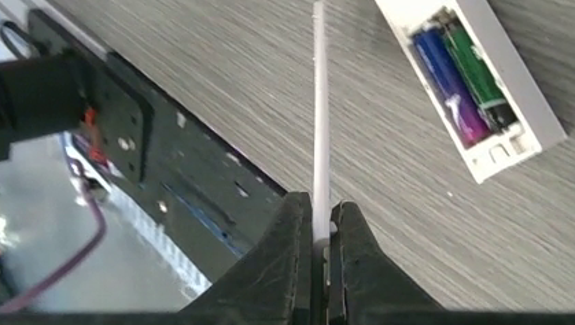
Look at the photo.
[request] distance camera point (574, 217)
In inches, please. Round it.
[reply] Roughly 8 in.
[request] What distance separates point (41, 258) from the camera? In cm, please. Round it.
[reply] Approximately 69 cm.
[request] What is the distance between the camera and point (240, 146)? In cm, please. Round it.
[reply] Roughly 35 cm.
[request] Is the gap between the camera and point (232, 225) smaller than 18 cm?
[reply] no
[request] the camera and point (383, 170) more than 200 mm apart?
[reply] yes
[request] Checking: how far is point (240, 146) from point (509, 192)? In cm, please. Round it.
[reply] 17 cm or so.
